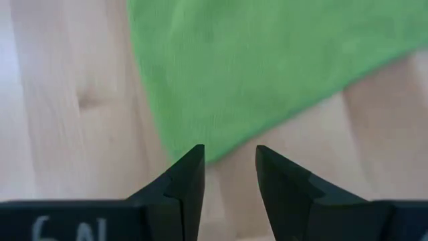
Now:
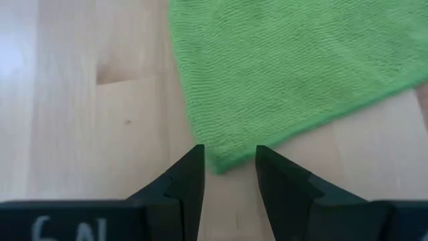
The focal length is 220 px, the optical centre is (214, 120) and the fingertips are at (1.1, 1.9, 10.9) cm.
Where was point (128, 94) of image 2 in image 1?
[108, 116]
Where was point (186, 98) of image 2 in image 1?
[156, 113]
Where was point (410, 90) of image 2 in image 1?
[340, 92]
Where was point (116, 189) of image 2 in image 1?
[109, 192]
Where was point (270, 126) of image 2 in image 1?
[226, 132]
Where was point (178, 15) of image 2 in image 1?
[140, 41]
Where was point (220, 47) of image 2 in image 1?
[181, 68]
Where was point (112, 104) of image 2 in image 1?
[96, 125]
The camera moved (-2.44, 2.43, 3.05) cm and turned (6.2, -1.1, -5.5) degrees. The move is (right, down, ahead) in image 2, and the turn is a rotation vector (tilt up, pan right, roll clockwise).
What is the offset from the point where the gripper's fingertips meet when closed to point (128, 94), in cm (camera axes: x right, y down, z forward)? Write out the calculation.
Match in image 1: (108, 116)
Lens distortion: small
Corrected for the turn = (108, 116) rotated by (-6.2, 1.1, 5.5) degrees = (113, 130)
Parallax in y = 130 - 94 = 36 px
Pixels from centre = 130 - 120 = 10 px
Depth = (focal length × move down - pixels from centre × move ahead) / parallax = (220 × 2.43 - 10 × 3.05) / 36 = (534.6 - 30.5) / 36 = 504.1 / 36 = 14.0 cm
Right of the camera = (x - centre x) × depth / focal length = (128 - 214) × 14.0 / 220 = -5.5 cm
Down from the camera = (y - centre y) × depth / focal length = (94 - 120) × 14.0 / 220 = -1.7 cm
From the fingertips = (right, down, depth) - fingertips = (-5.5, -1.7, 14.0) - (1.1, 1.9, 10.9) = (-6.6, -3.6, 3.1) cm
Between the fingers? no
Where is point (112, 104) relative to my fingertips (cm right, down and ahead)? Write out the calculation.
Match in image 1: (96, 125)
Lens distortion: small
Corrected for the turn = (96, 125) rotated by (-6.2, 1.1, 5.5) degrees = (100, 138)
Parallax in y = 138 - 104 = 34 px
Pixels from centre = 138 - 120 = 18 px
Depth = (focal length × move down - pixels from centre × move ahead) / parallax = (220 × 2.43 - 18 × 3.05) / 34 = (534.6 - 54.9) / 34 = 479.7 / 34 = 14.1 cm
Right of the camera = (x - centre x) × depth / focal length = (112 - 214) × 14.1 / 220 = -6.5 cm
Down from the camera = (y - centre y) × depth / focal length = (104 - 120) × 14.1 / 220 = -1.0 cm
From the fingertips = (right, down, depth) - fingertips = (-6.5, -1.0, 14.1) - (1.1, 1.9, 10.9) = (-7.6, -2.9, 3.2) cm
Between the fingers? no
